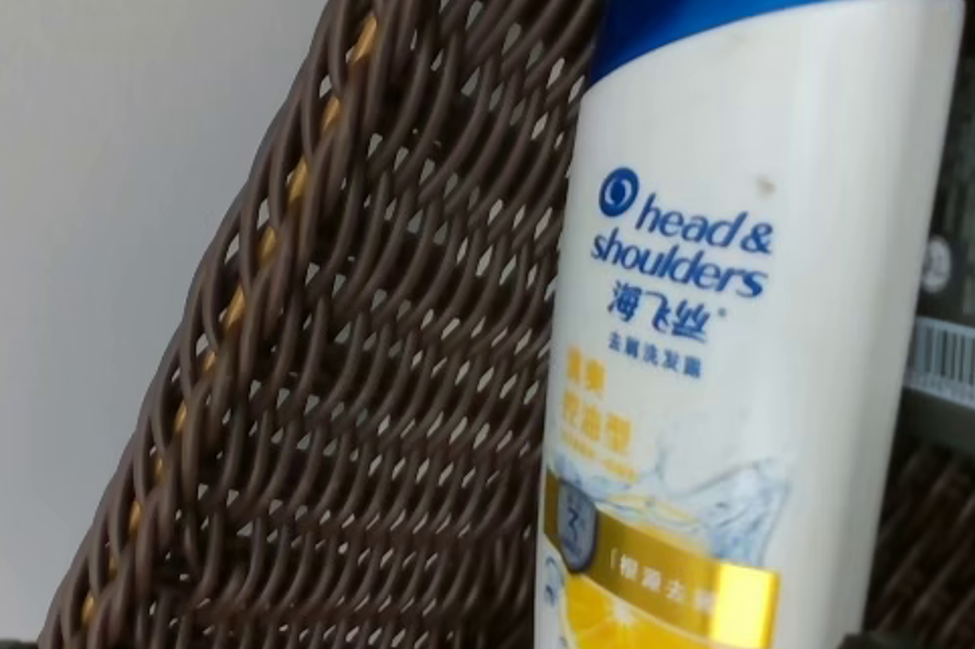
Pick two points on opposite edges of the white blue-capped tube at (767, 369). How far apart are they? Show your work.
True size ≈ 5.5 cm
Edges: (554, 333), (899, 392)
Apparent size = √((899 - 554)² + (392 - 333)²) = 350 px
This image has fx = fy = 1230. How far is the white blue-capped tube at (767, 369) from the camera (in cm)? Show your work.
Depth = focal length · true size / apparent size = 1230 · 5.5 / 350 = 19.3 cm
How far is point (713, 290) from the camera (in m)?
0.178
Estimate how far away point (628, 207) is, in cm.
18.8
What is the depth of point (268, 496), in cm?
21.6
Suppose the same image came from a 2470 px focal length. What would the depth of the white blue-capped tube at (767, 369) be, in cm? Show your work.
Depth = focal length · true size / apparent size = 2470 · 5.5 / 350 = 38.8 cm
